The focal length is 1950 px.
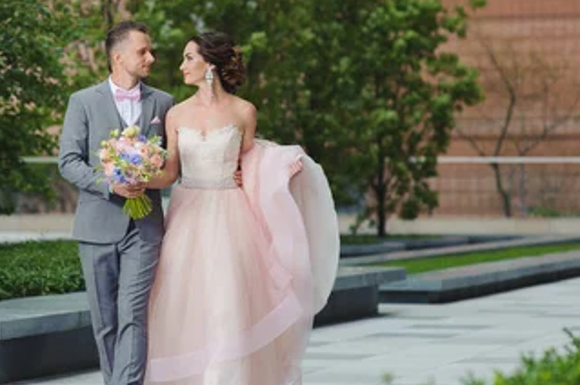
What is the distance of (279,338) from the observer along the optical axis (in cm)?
1053

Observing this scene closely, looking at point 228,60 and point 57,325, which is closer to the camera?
point 228,60

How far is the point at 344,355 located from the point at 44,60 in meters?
5.73

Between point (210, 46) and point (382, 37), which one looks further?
point (382, 37)

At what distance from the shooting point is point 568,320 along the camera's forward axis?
62.5ft

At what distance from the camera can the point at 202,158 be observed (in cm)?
1066

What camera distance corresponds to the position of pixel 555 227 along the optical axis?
41.0 metres

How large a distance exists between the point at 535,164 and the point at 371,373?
28.2m

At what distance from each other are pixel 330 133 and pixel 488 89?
17078 millimetres

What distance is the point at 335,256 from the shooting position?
10.9 meters

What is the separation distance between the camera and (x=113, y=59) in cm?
1064

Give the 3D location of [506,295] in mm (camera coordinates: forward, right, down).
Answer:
(23406, 2571, 1220)

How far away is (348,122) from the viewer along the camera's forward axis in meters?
30.8

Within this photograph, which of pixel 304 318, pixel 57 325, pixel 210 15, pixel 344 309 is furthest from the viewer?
pixel 210 15

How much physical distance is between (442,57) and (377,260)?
7.42 m

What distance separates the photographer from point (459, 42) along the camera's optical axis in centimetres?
4705

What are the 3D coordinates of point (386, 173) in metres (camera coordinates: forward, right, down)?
(35.84, 1.76, -0.35)

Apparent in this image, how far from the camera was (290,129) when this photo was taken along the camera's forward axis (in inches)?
1170

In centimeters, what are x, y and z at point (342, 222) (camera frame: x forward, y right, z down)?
(4104, 110, 63)

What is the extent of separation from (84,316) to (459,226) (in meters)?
28.0

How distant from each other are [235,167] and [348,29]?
21.0 metres

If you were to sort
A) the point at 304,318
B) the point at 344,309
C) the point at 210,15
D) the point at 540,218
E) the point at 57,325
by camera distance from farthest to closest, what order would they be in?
1. the point at 540,218
2. the point at 210,15
3. the point at 344,309
4. the point at 57,325
5. the point at 304,318

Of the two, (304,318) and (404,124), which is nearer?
(304,318)
